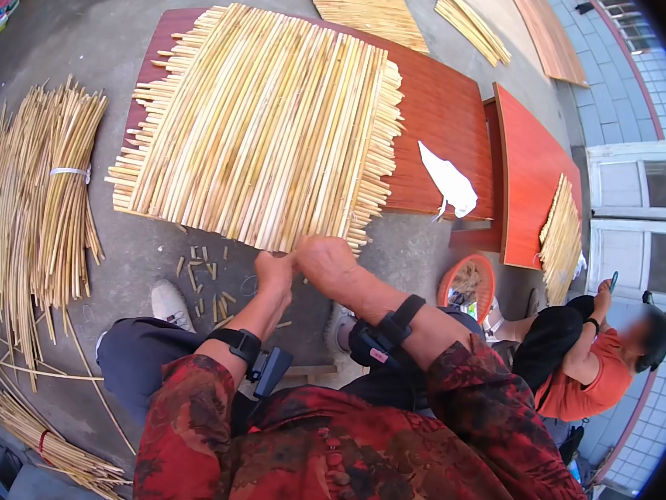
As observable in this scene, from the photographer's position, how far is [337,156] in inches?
18.51

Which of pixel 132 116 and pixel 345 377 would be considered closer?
pixel 132 116

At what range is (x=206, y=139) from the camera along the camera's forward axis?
0.383 meters

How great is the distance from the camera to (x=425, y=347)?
0.911ft

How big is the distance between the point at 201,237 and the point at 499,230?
2.639 feet

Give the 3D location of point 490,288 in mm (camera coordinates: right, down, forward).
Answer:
(590, 141, 868)

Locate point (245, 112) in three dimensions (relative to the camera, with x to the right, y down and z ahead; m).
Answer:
(-0.146, -0.238, 0.403)

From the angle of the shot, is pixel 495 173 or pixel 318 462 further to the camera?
pixel 495 173

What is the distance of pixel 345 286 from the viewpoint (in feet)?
1.141

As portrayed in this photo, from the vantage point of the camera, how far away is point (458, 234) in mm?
838

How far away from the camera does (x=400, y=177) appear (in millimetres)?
547

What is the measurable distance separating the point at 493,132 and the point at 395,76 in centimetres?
39.2

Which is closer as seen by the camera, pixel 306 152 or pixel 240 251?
pixel 306 152

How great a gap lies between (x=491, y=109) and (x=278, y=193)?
73.3 cm

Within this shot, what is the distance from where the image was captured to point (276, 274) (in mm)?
386

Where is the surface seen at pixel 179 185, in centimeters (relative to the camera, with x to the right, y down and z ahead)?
(-24.5, -10.5, 37.4)

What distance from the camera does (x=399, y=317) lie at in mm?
300

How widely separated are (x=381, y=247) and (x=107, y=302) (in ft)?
2.553

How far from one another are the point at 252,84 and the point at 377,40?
343 mm

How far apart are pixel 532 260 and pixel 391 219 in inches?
19.37

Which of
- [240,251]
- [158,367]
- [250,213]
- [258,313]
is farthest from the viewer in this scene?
[240,251]

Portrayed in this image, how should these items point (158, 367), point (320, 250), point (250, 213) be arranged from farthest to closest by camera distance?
point (250, 213)
point (320, 250)
point (158, 367)

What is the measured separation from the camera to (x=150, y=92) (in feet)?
1.101
